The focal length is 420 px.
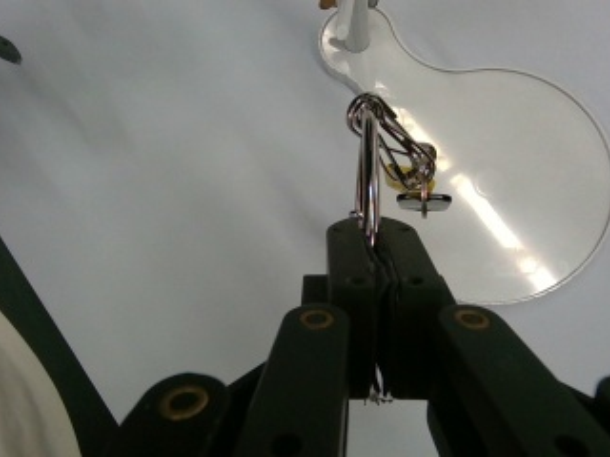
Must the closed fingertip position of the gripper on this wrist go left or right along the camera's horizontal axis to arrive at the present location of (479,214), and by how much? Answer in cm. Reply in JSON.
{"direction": "right", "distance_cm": 10.7}

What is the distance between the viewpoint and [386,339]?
83 millimetres

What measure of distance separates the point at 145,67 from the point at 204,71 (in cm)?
5.3

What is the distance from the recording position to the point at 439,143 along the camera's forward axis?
29.2 centimetres

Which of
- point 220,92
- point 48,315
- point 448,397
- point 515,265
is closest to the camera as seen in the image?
point 448,397

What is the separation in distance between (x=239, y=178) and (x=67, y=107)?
16.9 cm

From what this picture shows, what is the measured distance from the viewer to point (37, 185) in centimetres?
37.1

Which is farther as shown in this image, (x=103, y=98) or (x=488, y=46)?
(x=103, y=98)

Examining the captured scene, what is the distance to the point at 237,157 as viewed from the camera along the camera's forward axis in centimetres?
33.5

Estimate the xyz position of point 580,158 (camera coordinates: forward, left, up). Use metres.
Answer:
(0.274, -0.191, 0.048)

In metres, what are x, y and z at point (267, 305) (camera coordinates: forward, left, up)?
(0.324, 0.028, -0.060)

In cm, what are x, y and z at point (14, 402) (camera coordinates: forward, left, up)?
(41.5, 27.8, -16.8)

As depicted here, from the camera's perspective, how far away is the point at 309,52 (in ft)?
1.074

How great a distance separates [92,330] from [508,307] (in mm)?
328

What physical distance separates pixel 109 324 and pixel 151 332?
1.48 inches

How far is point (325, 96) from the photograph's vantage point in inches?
12.72

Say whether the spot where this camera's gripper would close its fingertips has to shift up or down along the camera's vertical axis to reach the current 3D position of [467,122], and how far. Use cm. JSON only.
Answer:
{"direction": "up", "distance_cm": 8.2}

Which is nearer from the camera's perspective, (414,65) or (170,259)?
(414,65)

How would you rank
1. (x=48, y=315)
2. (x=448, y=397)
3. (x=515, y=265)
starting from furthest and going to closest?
(x=48, y=315)
(x=515, y=265)
(x=448, y=397)

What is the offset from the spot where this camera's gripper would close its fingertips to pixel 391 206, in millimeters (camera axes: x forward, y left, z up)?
(185, -47, 22)

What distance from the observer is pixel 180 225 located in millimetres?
342

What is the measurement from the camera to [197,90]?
0.345 m

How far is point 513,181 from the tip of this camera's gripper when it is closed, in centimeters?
21.7

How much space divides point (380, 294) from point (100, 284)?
1.077 ft

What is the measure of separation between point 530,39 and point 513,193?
0.388ft

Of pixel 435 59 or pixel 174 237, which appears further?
pixel 174 237

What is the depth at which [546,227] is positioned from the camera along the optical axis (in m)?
0.275
